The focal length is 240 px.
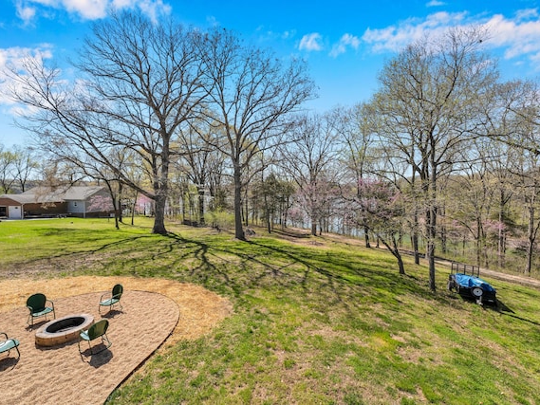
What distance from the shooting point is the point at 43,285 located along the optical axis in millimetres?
9495

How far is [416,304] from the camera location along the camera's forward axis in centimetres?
958

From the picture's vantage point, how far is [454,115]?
1023cm

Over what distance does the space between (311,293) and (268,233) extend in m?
17.4

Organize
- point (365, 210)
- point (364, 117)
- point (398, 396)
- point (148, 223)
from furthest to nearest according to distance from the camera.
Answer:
point (148, 223)
point (364, 117)
point (365, 210)
point (398, 396)

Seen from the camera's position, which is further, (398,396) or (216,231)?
(216,231)

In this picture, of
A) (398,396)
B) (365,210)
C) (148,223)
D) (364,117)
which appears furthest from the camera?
(148,223)

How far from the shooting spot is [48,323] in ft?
21.2

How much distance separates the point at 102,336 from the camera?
649 centimetres

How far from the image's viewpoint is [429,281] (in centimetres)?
1191

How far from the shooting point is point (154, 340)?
6.28 metres

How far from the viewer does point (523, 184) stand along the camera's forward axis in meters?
10.9

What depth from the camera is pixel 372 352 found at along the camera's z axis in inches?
243

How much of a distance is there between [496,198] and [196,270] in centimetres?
2702

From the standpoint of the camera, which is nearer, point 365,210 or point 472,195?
point 365,210

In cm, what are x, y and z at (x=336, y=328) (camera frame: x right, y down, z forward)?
(198, 377, 725)

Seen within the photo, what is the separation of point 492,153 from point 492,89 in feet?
16.3

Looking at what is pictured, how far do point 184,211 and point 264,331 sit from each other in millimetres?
28443

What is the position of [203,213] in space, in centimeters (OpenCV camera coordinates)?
(-851, 147, 3112)

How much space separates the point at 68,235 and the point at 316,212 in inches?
799

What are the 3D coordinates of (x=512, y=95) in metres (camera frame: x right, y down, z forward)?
(13.15, -5.82, 13.21)

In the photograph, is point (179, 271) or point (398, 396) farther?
point (179, 271)

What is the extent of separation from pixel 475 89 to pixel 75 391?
1678 centimetres
